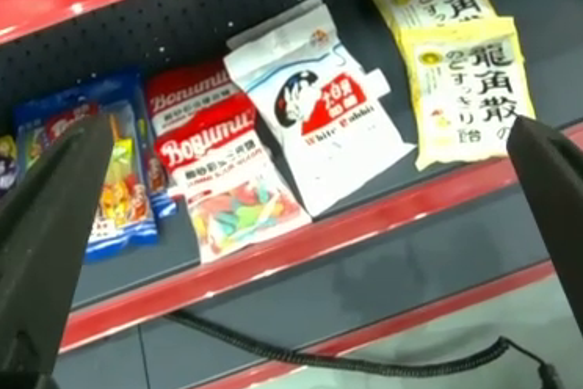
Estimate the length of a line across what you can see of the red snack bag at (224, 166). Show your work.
True span ≈ 16.9 cm
Edges: (200, 110), (257, 242)
Apparent span = √((257 - 200)² + (242 - 110)²) = 144 px
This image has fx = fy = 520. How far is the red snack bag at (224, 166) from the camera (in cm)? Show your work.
Depth = focal length × true span / apparent span = 520 × 16.9 / 144 = 61.0 cm
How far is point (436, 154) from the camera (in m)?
0.56
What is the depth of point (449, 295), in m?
0.90
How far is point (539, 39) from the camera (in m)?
0.63
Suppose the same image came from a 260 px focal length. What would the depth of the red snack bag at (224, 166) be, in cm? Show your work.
Depth = focal length × true span / apparent span = 260 × 16.9 / 144 = 30.5 cm
